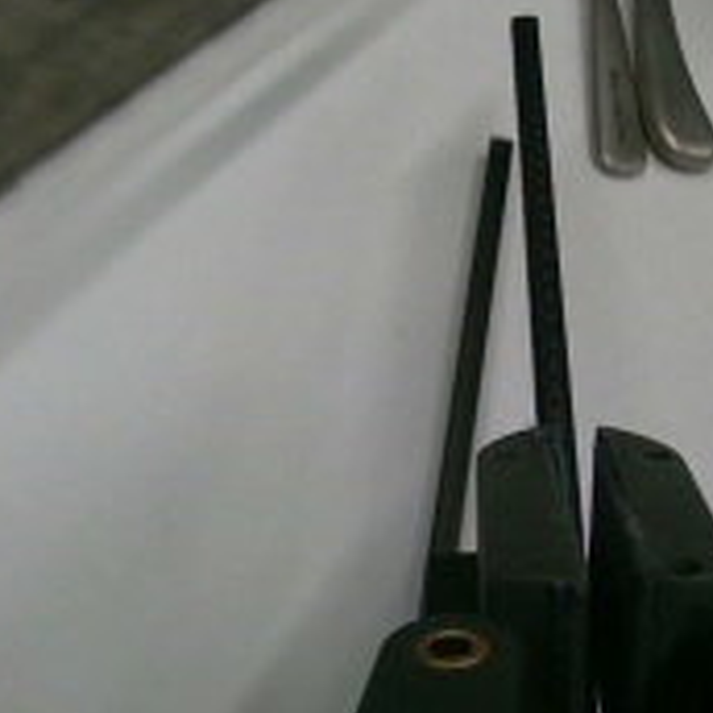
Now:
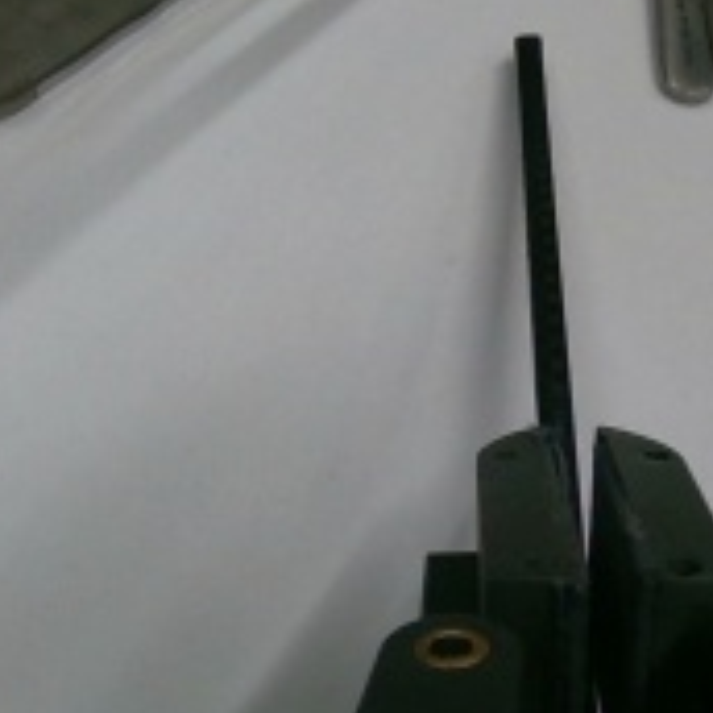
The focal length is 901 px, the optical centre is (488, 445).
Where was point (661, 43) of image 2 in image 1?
[596, 120]
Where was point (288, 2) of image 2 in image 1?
[251, 88]
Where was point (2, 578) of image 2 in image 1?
out of view
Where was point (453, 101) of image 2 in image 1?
[403, 180]
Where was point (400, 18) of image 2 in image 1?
[354, 101]
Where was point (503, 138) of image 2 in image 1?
[449, 214]
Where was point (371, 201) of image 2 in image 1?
[326, 276]
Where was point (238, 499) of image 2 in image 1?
[202, 557]
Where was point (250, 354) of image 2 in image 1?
[214, 422]
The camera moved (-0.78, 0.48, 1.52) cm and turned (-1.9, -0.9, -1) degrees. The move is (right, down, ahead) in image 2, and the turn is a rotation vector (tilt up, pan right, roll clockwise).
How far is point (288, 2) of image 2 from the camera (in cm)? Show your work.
Same point in image 1: (251, 88)
Lens distortion: small
With the camera's turn undone = (251, 88) rotated by (1.9, 0.9, 1) degrees = (269, 50)
Shift in y = 50 - 2 = 48 px
Pixels from centre = 50 - 445 = -395 px
Depth = (focal length × move down - pixels from centre × move ahead) / shift = (901 × 0.48 - (-395) × 1.52) / 48 = (432.48 - (-600.4)) / 48 = 1032.88 / 48 = 21.5 cm
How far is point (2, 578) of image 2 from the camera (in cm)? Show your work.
Same point in image 1: out of view, so can't triangulate
Estimated depth ≈ 12.5 cm
